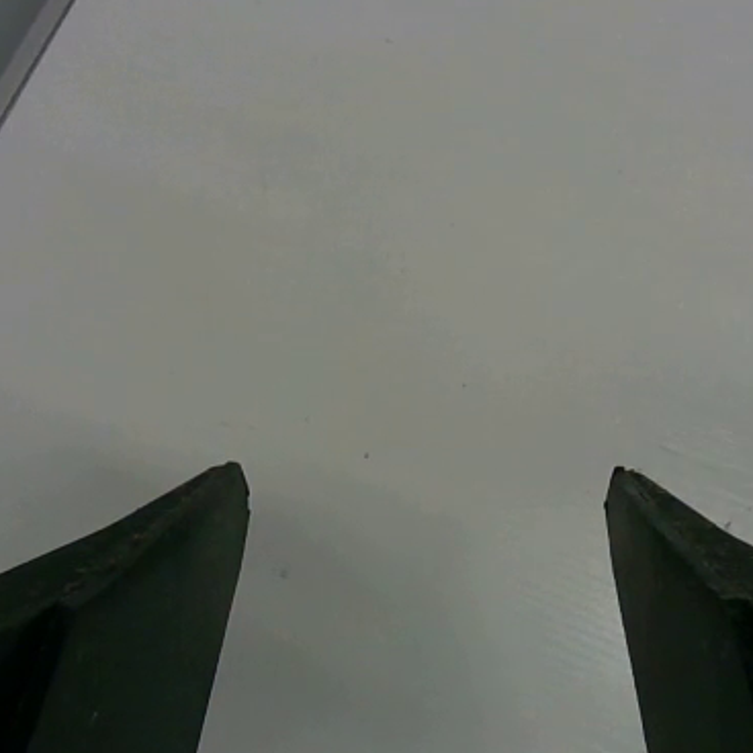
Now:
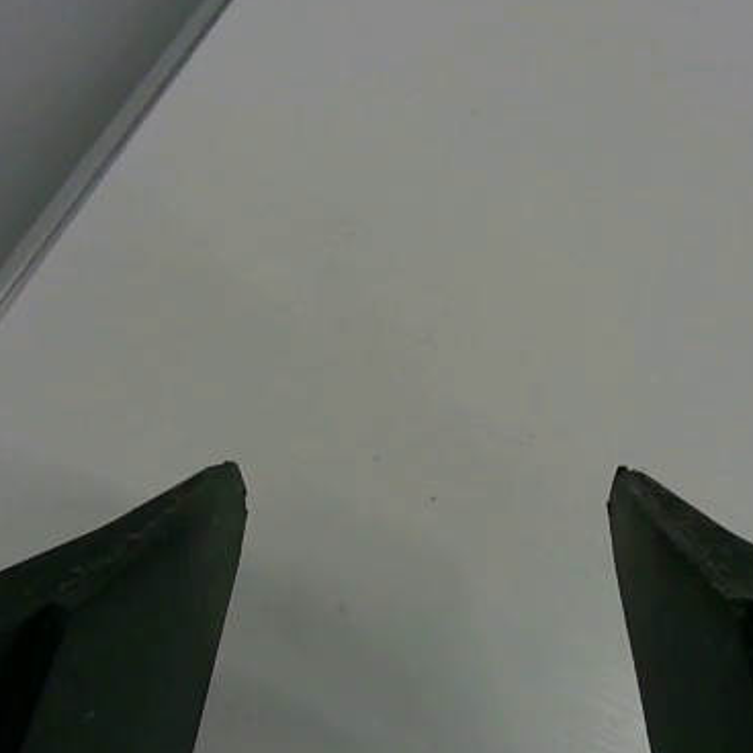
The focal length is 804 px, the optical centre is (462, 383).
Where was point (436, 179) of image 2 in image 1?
[352, 118]
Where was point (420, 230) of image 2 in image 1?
[338, 175]
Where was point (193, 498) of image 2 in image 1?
on the gripper
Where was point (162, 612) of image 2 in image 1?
on the gripper
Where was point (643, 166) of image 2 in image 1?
[568, 91]
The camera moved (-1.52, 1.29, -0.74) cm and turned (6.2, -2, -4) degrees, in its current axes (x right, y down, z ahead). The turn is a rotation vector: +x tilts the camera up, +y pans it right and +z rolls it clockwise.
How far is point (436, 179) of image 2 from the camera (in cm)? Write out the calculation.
Match in image 1: (352, 118)
Lens distortion: small
Without the rotation = (352, 118) rotated by (-6.2, 2, 4) degrees = (398, 206)
Parallax in x = 398 − 436 = -38 px
Pixels from centre = 398 − 462 = -64 px
Depth = (focal length × move right − pixels from centre × move ahead) / parallax = (804 × (-1.52) − (-64) × (-0.74)) / (-38) = (-1222.08 − 47.36) / (-38) = -1269.44 / (-38) = 33.4 cm
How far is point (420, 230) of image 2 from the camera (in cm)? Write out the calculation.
Match in image 1: (338, 175)
Lens distortion: small
Without the rotation = (338, 175) rotated by (-6.2, 2, 4) degrees = (380, 259)
Parallax in x = 380 − 420 = -40 px
Pixels from centre = 380 − 462 = -82 px
Depth = (focal length × move right − pixels from centre × move ahead) / parallax = (804 × (-1.52) − (-82) × (-0.74)) / (-40) = (-1222.08 − 60.68) / (-40) = -1282.76 / (-40) = 32.1 cm
